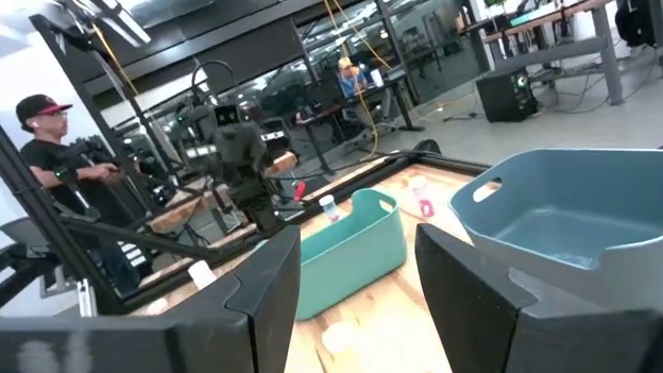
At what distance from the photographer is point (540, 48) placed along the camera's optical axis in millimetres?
3145

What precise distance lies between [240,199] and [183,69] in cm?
395.9

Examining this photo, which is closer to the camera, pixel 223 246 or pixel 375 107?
pixel 223 246

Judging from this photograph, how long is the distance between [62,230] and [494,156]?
8.670 feet

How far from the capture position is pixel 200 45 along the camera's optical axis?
4.047 m

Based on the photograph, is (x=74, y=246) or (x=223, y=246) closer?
(x=74, y=246)

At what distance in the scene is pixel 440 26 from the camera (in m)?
4.638

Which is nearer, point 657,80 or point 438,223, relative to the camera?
point 438,223

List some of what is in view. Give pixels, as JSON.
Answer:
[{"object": "person", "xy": [56, 154]}]

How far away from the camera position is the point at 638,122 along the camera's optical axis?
84.01 inches

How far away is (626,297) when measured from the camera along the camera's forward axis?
0.801 ft

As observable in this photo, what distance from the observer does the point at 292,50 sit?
4296 millimetres

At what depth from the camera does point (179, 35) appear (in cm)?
399.5

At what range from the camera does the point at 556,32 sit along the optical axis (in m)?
2.949

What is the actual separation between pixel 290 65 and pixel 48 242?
3.999 metres

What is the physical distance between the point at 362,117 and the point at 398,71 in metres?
0.682

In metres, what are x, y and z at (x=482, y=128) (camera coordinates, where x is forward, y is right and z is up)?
(3.359, 1.481, 0.572)

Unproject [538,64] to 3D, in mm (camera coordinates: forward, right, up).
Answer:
(3063, 1860, 1099)
